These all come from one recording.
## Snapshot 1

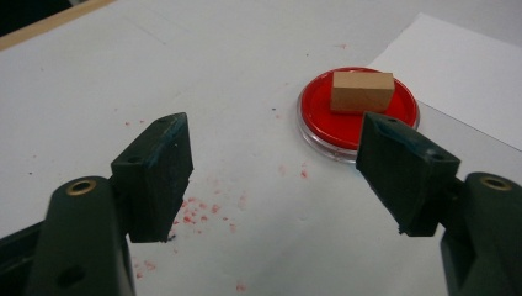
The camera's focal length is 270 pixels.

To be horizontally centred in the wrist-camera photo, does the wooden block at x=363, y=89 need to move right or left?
left
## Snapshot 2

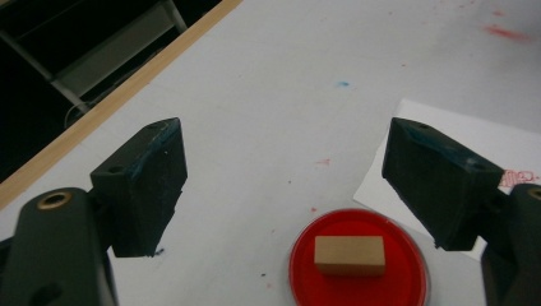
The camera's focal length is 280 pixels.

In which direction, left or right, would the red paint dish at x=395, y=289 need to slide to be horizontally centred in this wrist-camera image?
left
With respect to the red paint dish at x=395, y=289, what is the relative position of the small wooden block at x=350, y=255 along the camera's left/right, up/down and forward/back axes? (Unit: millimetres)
left by 26 millimetres, up by 21 millimetres, back by 6 millimetres
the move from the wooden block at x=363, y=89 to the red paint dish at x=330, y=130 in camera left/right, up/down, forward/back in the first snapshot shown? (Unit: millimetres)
left by 18 millimetres, down by 24 millimetres, forward by 9 millimetres
